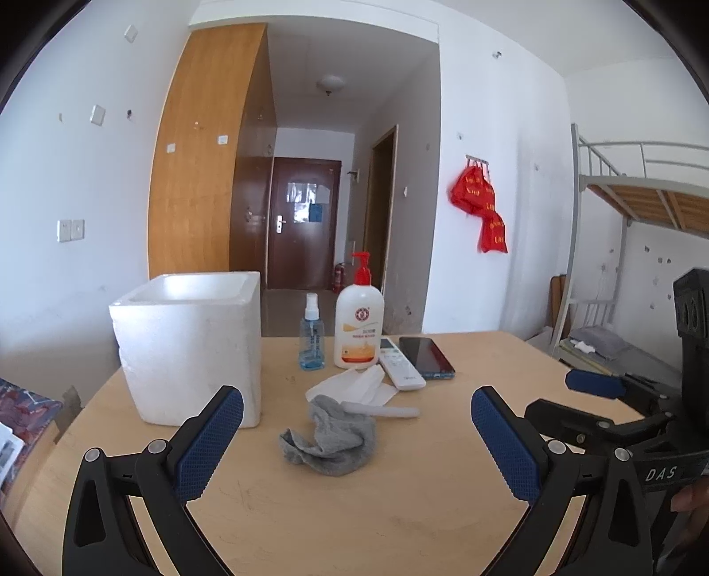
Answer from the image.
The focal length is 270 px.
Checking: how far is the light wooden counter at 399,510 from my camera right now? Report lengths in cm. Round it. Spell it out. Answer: Twenty centimetres
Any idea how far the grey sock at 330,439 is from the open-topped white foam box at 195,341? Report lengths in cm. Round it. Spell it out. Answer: Seventeen centimetres
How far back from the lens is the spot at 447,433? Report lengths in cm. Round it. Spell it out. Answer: Thirty-two centimetres
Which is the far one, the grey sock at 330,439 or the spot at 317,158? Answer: The spot at 317,158
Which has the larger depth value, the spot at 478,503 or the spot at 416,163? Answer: The spot at 416,163
